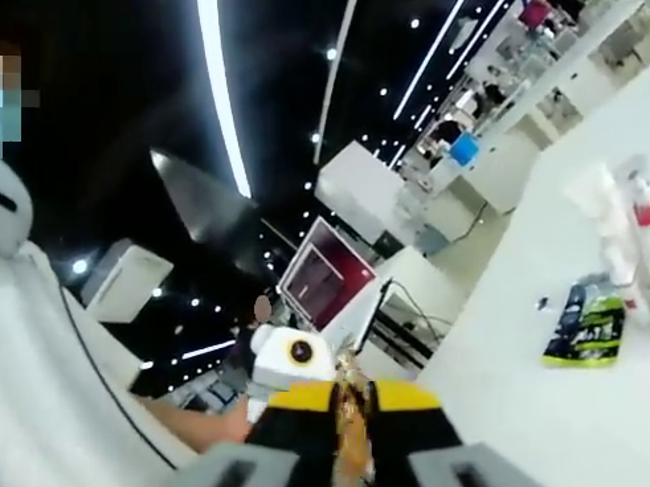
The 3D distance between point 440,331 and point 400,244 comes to 2.81 meters.
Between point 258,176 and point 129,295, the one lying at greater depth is point 258,176.
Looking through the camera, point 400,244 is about 4.67 meters away.
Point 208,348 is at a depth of 4.74 meters.
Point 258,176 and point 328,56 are 1.97 meters apart.
